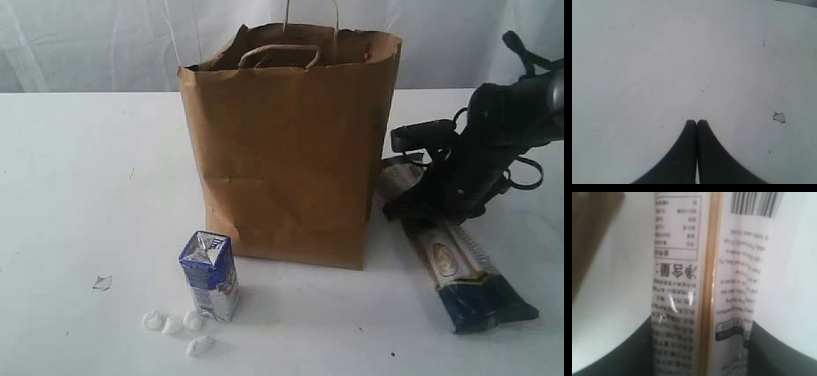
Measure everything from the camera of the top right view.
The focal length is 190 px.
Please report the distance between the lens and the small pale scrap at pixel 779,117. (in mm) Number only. 325
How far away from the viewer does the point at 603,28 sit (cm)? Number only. 43.9
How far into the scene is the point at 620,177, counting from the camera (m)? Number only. 0.239
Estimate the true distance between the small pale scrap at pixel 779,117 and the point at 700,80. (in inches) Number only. 6.0
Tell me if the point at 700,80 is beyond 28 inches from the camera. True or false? false
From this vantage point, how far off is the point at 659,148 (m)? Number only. 0.267
